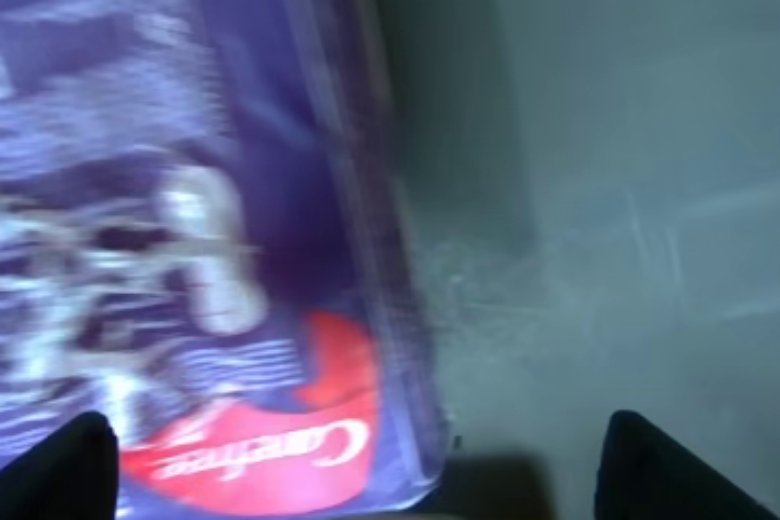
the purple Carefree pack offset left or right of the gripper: Left: 4 centimeters.
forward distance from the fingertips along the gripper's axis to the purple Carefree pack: 4 centimeters.
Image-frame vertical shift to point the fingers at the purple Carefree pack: Up.
